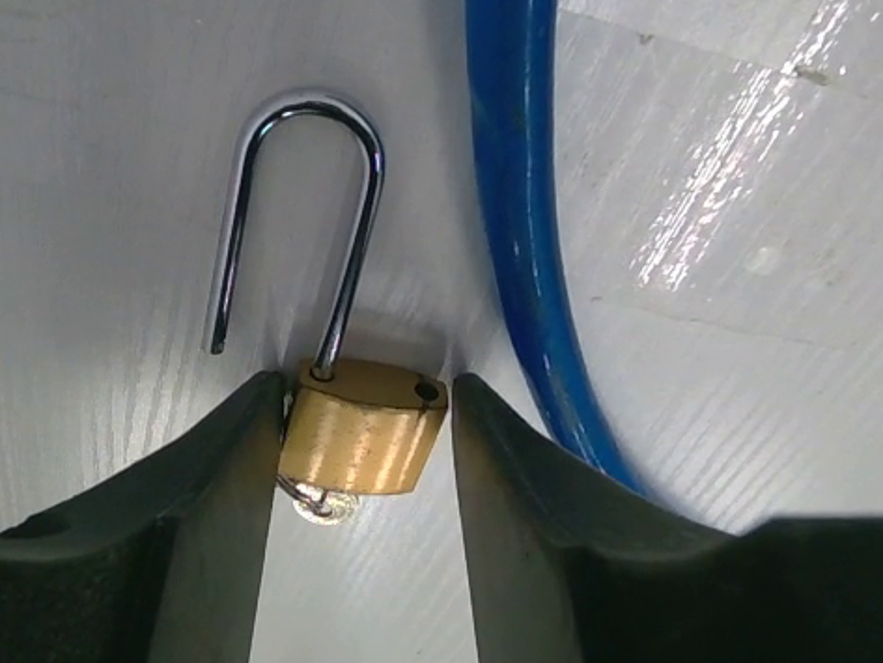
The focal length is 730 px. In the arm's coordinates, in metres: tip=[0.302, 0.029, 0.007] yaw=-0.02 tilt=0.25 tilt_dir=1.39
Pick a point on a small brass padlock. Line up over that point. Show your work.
Small brass padlock: at (366, 419)
Going straight down, the gripper lands at: (363, 384)
Error right in the picture: about 0.000 m
Error up in the picture: about 0.005 m, ignoring height (the point only appears below the landing spot because of the viewpoint)
Picture right, in the arm's axes = (cos(yaw), sin(yaw)) = (cos(-0.02), sin(-0.02)) = (1.000, -0.020)
Picture up, in the arm's axes = (-sin(yaw), cos(yaw)) = (0.020, 1.000)
Move = error right * picture right + error up * picture up = 0.000 * (1.000, -0.020) + 0.005 * (0.020, 1.000) = (0.000, 0.005) m
New position = tip + move = (0.302, 0.029) + (0.000, 0.005) = (0.302, 0.034) m
Length of the move = sqrt(0.000^2 + 0.005^2) = 0.005 m
Lined up before the move (within 0.02 m)? 0.005 < 0.02, so yes
